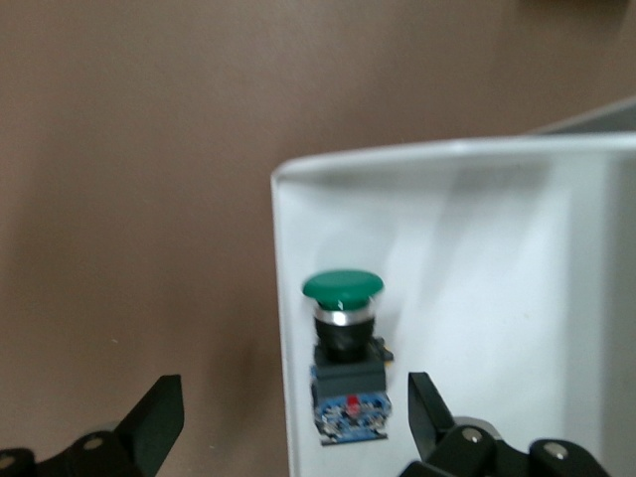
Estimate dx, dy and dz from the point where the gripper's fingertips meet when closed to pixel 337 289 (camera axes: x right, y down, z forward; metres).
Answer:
(0.021, -0.031, 0.060)

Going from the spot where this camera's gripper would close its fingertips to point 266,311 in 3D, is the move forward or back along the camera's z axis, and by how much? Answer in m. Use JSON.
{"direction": "forward", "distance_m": 0.118}

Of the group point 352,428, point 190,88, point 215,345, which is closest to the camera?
point 352,428

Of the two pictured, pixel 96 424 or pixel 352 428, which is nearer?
pixel 352 428

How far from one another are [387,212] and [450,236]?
4.7cm

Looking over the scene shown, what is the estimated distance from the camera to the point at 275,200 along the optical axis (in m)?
0.269

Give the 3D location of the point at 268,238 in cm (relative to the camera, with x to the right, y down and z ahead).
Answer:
(-3.7, -0.1, 27.6)

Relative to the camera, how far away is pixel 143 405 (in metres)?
0.124

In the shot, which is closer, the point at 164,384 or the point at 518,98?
the point at 164,384

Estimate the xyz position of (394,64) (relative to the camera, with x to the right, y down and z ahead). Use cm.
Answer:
(5.2, -12.3, 26.8)

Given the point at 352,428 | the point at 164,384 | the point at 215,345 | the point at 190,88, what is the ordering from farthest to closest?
the point at 215,345
the point at 190,88
the point at 352,428
the point at 164,384

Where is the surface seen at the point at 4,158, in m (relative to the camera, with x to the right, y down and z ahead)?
(-0.214, -0.055, 0.258)

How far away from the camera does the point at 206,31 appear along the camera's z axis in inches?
10.13

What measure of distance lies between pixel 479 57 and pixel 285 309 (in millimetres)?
227

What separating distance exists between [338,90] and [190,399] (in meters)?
0.250

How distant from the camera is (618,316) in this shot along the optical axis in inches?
9.90

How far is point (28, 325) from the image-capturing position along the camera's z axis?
271 mm

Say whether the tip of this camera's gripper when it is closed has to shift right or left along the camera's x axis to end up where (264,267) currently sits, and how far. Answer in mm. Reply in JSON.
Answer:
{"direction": "left", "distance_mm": 29}

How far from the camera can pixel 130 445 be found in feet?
0.367

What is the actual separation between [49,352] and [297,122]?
0.795ft

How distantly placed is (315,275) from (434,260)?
0.086 m

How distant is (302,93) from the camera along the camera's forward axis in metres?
0.266

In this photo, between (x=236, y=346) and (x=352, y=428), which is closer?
(x=352, y=428)

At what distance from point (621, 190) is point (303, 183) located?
0.211 meters

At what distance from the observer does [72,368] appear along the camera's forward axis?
0.277m

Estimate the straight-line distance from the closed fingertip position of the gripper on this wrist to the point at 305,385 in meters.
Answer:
0.127

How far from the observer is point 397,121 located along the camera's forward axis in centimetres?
27.3
